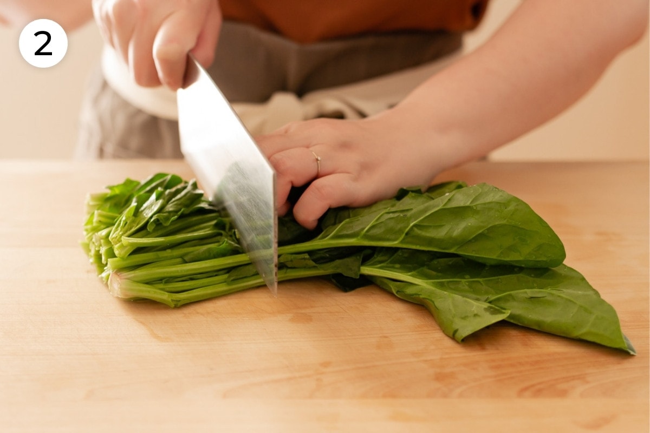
Question: Compute the depth of the knife at x=229, y=168 in camera coordinates. Measure in cm. No need to be exact.
Answer: Roughly 54 cm.

Question: What's the as-the-crow-flies distance from the point at x=404, y=287 to the knife at x=229, y=168 (cm)? No need to be exact.
Answer: Roughly 12 cm.

Question: Let me know how far beyond the spinach bunch at x=358, y=251 the point at x=448, y=21 sits along the viewing direction. Measure in cm. No need to be exact.
Answer: Roughly 22 cm.

Question: How much distance separates the camera from the point at x=515, y=340 (cm)? No need to be exact.
Answer: Roughly 50 cm.

Question: how far the spinach bunch at x=358, y=251 from the point at x=515, y=340
Measure in cm. No need to be exact.
Answer: Roughly 10 cm.

Question: How much distance separates the camera from the point at x=404, y=287 (cm)? No need to be exact.
Answer: Roughly 53 cm.

Question: how far apart the point at x=448, y=21 and the point at x=80, y=284
Measure in cm. No need to be exact.
Answer: Roughly 37 cm.

Question: Is the separation between the point at x=80, y=284 and the camera under 30 cm? (Y/N)
Answer: N.

